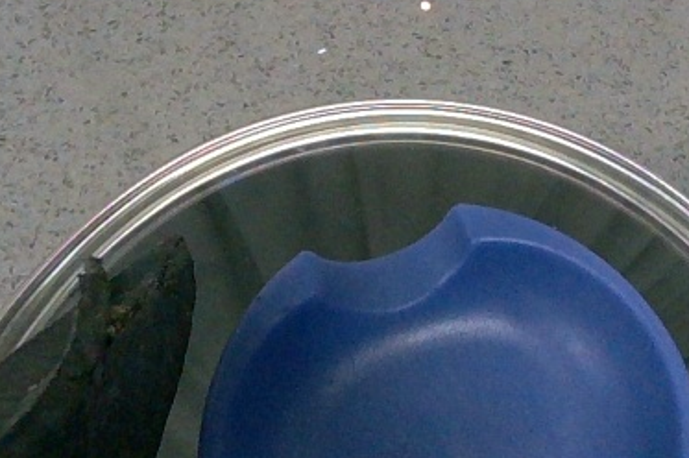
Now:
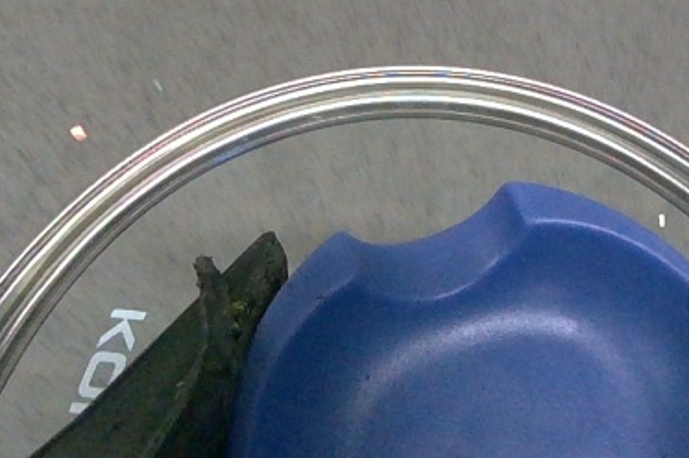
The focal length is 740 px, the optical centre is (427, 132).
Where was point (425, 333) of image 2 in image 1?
moved
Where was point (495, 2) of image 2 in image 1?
out of view
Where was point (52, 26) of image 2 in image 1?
out of view
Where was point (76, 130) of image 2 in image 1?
out of view
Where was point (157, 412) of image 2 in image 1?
on the gripper
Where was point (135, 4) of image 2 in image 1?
out of view
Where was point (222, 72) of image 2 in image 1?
out of view
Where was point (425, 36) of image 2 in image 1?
out of view
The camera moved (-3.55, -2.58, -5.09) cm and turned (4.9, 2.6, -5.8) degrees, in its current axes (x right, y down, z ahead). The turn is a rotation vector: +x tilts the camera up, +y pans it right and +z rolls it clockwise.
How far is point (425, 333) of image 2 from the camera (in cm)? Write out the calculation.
In image 1: it moved, so can't triangulate
Depth by eye ~ 8.7 cm
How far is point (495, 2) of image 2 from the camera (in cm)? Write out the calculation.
In image 1: out of view, so can't triangulate
Depth by eye ~ 45.1 cm
